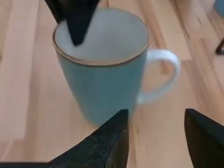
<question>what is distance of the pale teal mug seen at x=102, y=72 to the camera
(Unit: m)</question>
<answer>0.192 metres</answer>
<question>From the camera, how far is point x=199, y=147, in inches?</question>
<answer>3.2 inches</answer>
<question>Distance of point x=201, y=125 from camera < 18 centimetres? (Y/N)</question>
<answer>Y</answer>
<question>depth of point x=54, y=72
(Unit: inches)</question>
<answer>13.9 inches</answer>
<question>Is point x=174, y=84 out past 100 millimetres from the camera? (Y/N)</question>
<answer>Y</answer>
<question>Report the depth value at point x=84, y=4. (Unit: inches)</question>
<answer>8.4 inches</answer>
